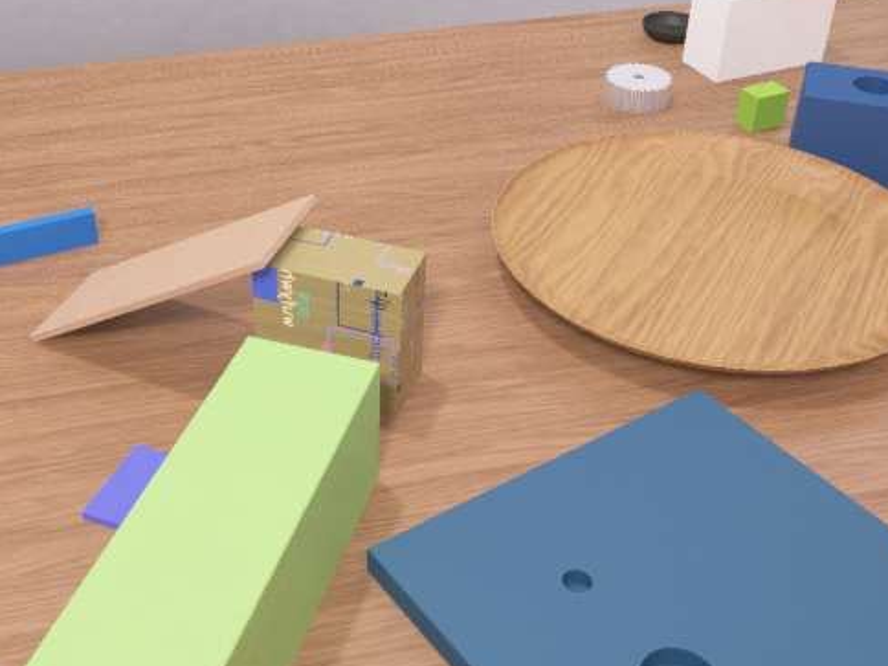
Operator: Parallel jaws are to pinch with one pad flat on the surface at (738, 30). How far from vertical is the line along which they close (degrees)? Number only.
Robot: 90
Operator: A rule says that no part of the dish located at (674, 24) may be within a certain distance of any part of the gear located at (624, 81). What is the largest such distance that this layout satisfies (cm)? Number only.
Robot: 8.5
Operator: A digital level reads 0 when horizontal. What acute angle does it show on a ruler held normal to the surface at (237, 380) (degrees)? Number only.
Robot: 90
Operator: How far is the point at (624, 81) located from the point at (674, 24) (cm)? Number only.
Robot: 17.0
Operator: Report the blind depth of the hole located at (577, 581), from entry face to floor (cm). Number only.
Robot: 0.8
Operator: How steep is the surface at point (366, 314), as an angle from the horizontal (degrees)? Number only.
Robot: 90
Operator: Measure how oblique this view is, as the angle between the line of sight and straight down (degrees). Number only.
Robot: 53
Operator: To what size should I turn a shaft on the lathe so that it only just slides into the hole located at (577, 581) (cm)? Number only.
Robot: 1.3
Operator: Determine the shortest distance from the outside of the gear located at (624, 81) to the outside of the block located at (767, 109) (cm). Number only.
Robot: 5.3
